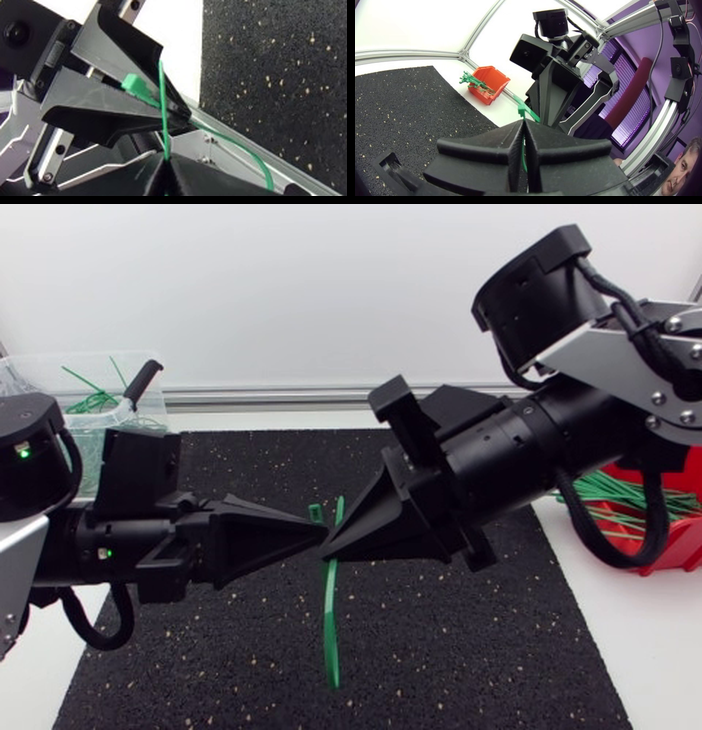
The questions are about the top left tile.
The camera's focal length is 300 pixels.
- depth reading for the spot at (140, 33) (centimetres): 17
- range to the spot at (49, 173) (centimetres): 17
- camera proximity the spot at (178, 15) vs the spot at (311, 118): spot at (311, 118)
- nearer the camera, the spot at (11, 4) or the spot at (237, 74): spot at (11, 4)
- viewer distance to the spot at (281, 47) (centimetres): 33
- Distance (the spot at (237, 74), the spot at (311, 118)) (centimetres): 13
